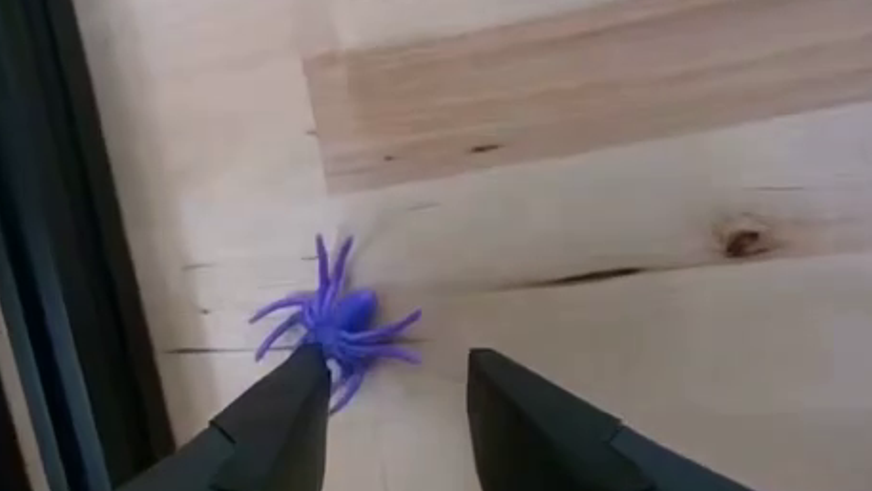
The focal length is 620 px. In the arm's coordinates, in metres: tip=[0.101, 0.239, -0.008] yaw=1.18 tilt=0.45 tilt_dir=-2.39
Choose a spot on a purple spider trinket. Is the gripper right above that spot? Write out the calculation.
Purple spider trinket: at (334, 314)
Spot straight below the gripper: (413, 373)
Gap right in the picture ≈ -0.016 m
Gap up in the picture ≈ 0.010 m
Picture right, in the arm's axes = (cos(yaw), sin(yaw)) = (cos(1.18), sin(1.18)) = (0.381, 0.925)
Picture up, in the arm's axes = (-sin(yaw), cos(yaw)) = (-0.925, 0.381)
Move = gap right · picture right + gap up · picture up = -0.016 · (0.381, 0.925) + 0.010 · (-0.925, 0.381) = (-0.015, -0.011) m
New position = tip + move = (0.101, 0.239) + (-0.015, -0.011) = (0.086, 0.228) m
Length of the move = √((-0.015)² + (-0.011)²) = 0.019 m
Lined up (within 0.02 m)? 0.019 < 0.02, so yes
